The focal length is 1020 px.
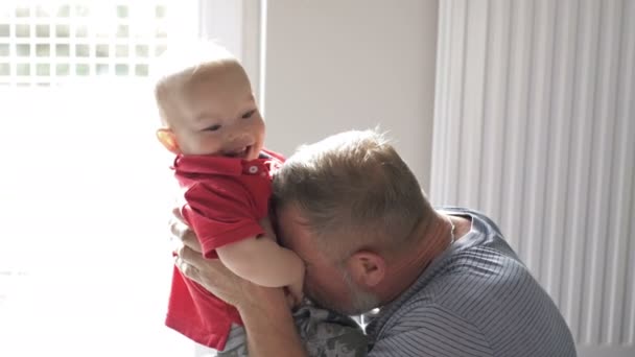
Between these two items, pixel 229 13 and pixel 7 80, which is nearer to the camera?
pixel 229 13

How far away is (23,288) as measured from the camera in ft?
11.8

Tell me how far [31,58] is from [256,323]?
2.21 metres

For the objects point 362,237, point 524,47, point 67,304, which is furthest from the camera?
point 67,304

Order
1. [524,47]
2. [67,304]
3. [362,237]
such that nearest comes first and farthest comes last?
[362,237], [524,47], [67,304]

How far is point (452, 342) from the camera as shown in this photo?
1526 millimetres

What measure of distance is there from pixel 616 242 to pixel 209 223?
175 cm

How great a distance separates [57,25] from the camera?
3635 mm

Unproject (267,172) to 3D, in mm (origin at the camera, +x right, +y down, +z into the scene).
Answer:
(-82, -10, 1695)

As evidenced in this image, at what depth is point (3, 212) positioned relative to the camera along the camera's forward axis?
3.74 metres

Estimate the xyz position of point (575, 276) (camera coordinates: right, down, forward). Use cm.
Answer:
(76, 29, 301)

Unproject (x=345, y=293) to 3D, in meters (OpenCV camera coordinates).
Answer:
(0.05, 0.19, 1.67)

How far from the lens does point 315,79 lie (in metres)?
2.89

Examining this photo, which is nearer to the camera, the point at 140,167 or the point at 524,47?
the point at 524,47

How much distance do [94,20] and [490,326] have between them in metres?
2.43

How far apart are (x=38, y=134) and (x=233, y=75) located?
7.10 feet

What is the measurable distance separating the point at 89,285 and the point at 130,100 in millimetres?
669

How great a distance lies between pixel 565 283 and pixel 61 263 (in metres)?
1.78

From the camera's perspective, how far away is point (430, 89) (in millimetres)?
2949

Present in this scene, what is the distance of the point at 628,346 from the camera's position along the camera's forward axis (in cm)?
306

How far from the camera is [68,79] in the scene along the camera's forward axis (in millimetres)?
3617

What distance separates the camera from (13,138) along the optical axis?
367cm

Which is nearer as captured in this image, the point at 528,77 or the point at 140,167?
the point at 528,77
